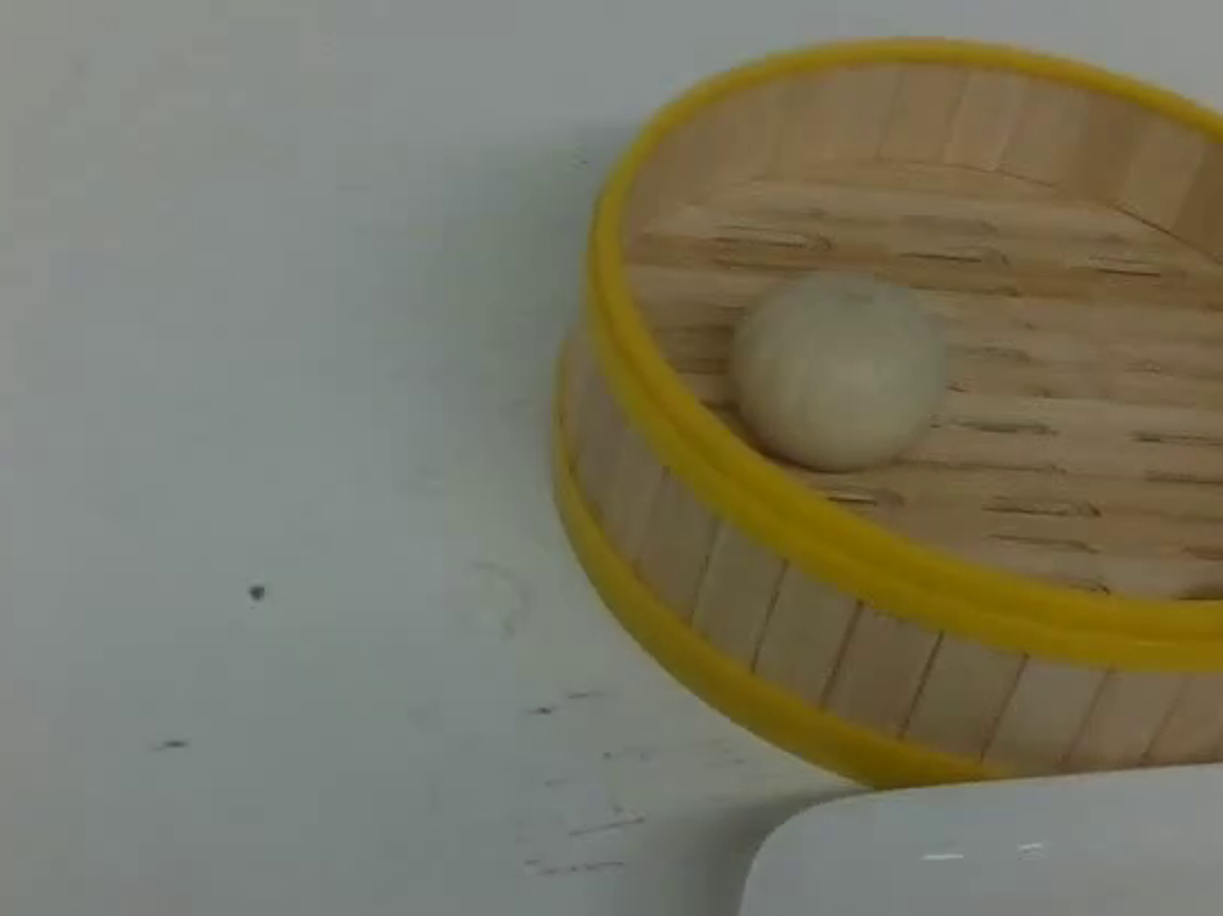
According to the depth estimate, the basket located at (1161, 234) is 58.6 cm from the camera.
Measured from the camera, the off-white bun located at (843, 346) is 47.3 cm away.
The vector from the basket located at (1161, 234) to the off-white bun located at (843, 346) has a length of 15.9 cm.
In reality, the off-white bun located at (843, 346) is 5.1 cm wide.
